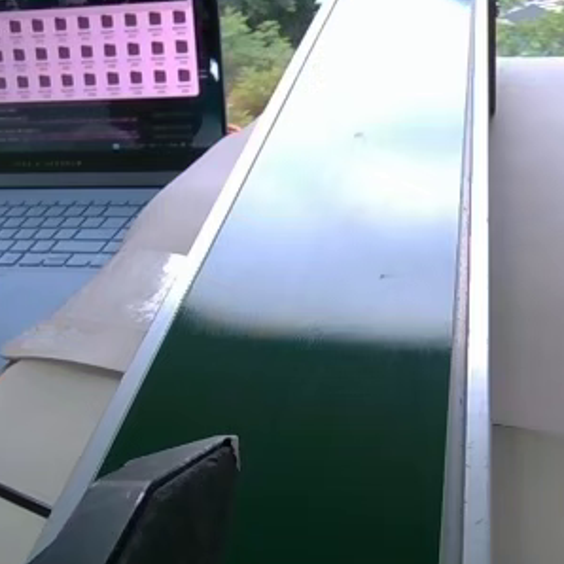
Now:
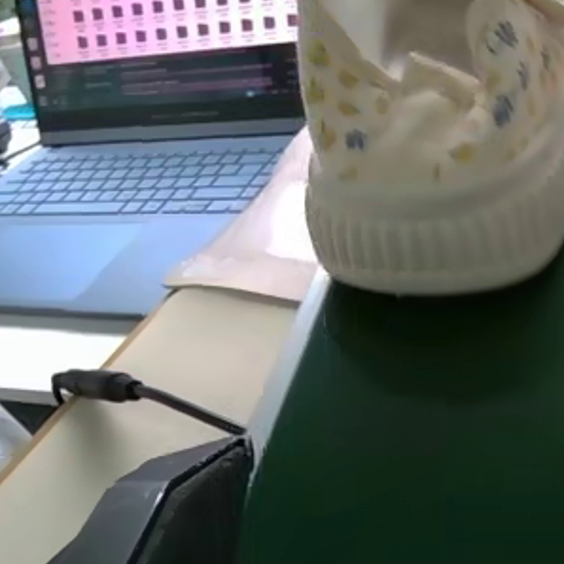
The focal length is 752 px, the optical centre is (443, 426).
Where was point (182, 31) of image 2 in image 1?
[45, 80]
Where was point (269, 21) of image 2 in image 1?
[136, 76]
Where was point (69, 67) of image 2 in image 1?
out of view
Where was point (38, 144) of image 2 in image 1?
out of view
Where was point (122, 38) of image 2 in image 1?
out of view
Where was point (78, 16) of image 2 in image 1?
out of view
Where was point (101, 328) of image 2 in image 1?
out of view
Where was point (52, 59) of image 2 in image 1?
out of view
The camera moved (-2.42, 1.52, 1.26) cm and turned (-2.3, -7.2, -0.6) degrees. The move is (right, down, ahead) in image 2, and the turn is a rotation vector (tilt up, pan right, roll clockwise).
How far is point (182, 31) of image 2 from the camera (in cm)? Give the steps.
Same point in image 1: (45, 80)
Lens distortion: too large to triangulate
Estimated depth ≈ 53.0 cm
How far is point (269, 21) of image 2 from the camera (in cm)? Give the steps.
Same point in image 1: (136, 76)
Lens distortion: too large to triangulate
Estimated depth ≈ 50.6 cm
